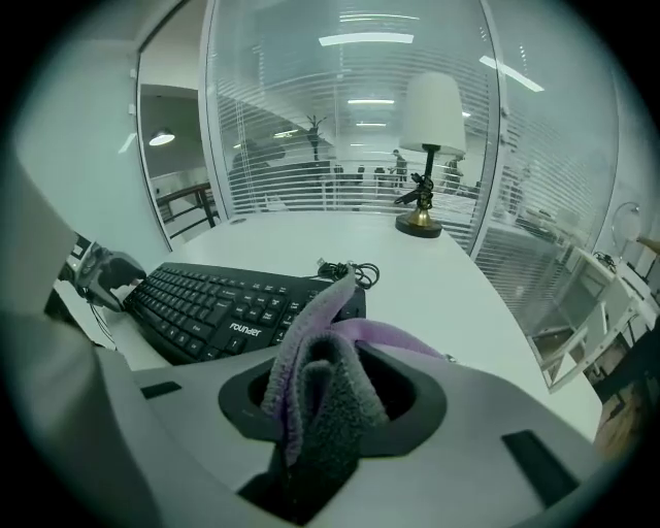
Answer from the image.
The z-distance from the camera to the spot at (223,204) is 610 mm.
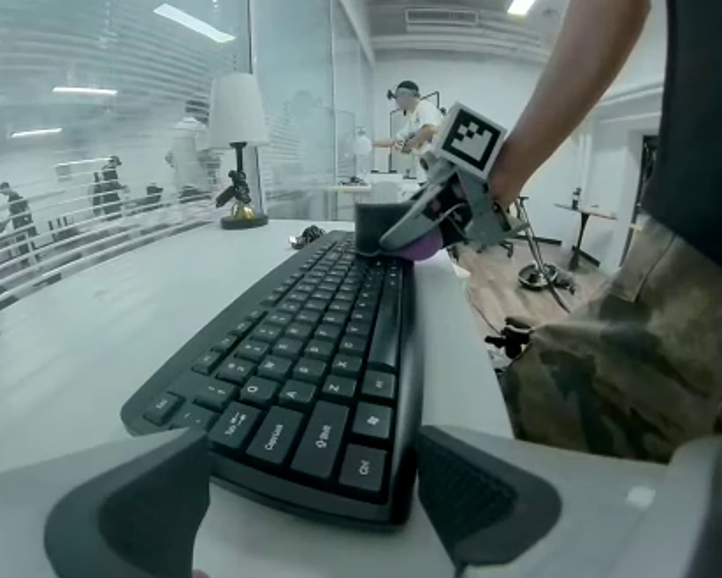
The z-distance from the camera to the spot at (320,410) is 116 mm.
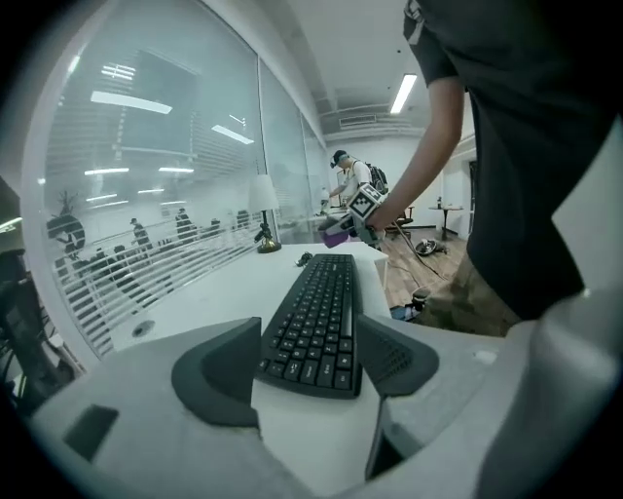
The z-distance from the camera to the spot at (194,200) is 480 mm.
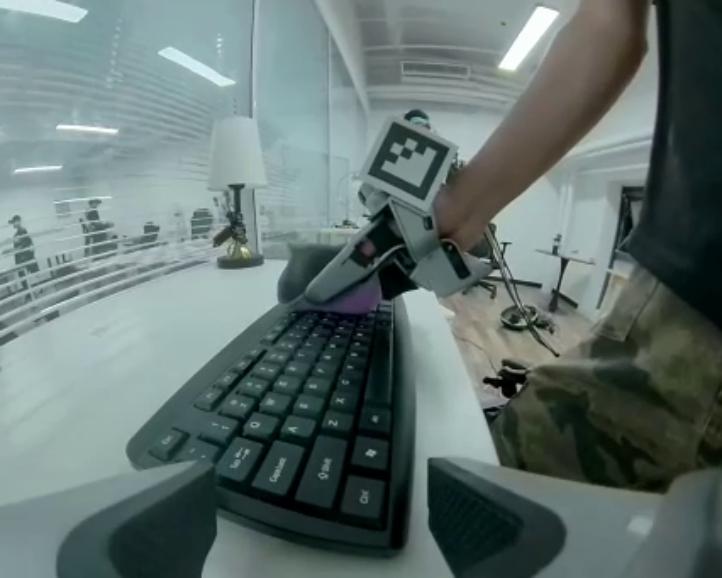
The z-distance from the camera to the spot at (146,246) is 478 mm.
